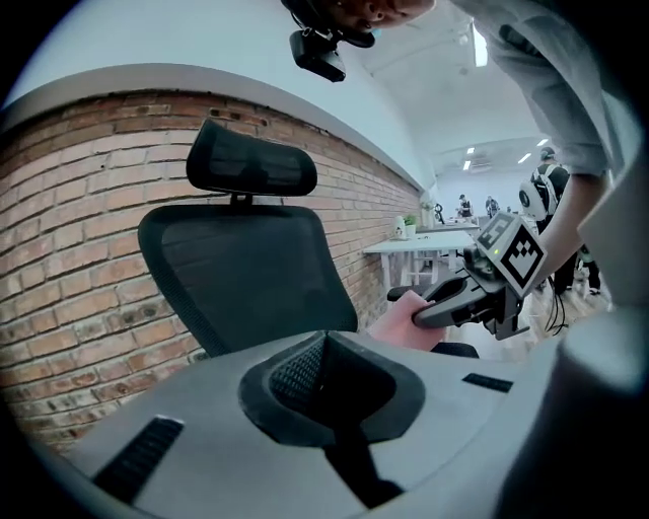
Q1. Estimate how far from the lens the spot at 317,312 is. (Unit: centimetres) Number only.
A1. 43

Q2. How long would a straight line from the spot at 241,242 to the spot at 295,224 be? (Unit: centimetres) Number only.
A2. 20

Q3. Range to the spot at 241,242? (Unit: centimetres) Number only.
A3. 35

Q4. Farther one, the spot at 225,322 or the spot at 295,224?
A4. spot at 295,224

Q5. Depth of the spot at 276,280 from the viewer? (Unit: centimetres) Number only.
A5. 38

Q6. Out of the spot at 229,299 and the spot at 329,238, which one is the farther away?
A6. spot at 329,238

